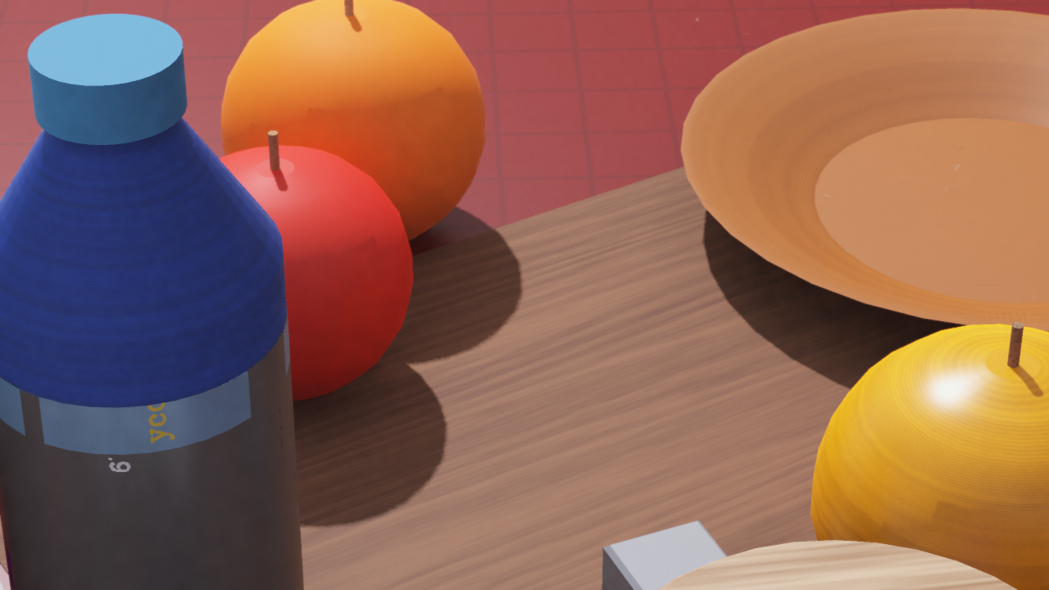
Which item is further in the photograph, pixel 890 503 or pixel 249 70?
pixel 249 70

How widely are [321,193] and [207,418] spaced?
0.14 metres

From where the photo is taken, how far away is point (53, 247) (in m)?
0.51

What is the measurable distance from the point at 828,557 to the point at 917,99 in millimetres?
416

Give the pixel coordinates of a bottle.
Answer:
[139, 338]

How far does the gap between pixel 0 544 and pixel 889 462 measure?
8.62 inches

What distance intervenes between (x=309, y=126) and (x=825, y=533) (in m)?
0.20

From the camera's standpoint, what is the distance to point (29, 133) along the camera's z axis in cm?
79.5

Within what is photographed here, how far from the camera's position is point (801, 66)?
2.604 feet

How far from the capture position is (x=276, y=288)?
0.53 m

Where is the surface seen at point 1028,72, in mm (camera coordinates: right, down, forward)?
(156, -69, 801)

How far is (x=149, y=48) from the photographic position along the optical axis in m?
0.51

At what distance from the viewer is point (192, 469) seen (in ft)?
1.73

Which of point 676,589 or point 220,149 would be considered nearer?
point 676,589

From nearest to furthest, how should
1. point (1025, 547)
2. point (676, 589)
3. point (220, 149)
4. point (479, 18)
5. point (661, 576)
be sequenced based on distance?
point (676, 589), point (1025, 547), point (661, 576), point (220, 149), point (479, 18)

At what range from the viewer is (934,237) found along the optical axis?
28.97 inches

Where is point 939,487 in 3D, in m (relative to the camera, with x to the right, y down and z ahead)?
(0.087, 0.040, 0.542)

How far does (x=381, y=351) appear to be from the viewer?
0.66 meters
